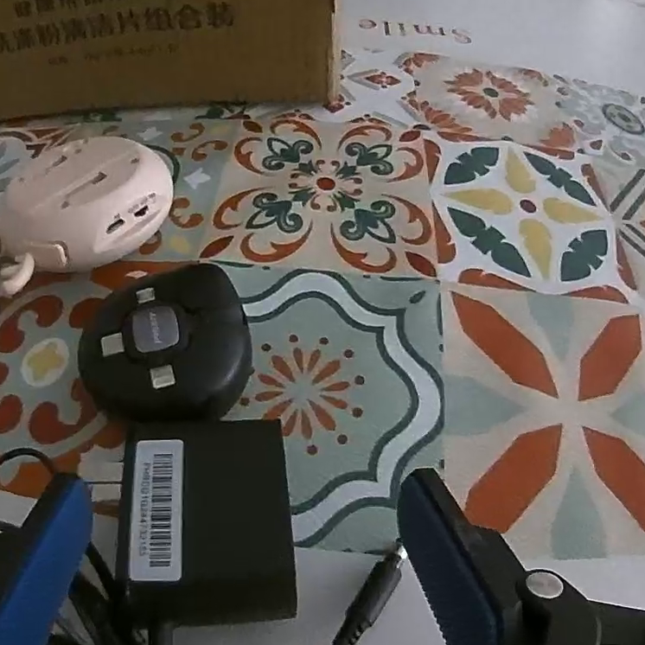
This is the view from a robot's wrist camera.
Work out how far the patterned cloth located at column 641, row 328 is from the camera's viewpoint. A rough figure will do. Around 167 mm.
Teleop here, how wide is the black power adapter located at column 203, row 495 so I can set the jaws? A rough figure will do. Around 40 mm.
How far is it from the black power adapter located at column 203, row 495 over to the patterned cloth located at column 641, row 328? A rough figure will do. Around 177 mm.
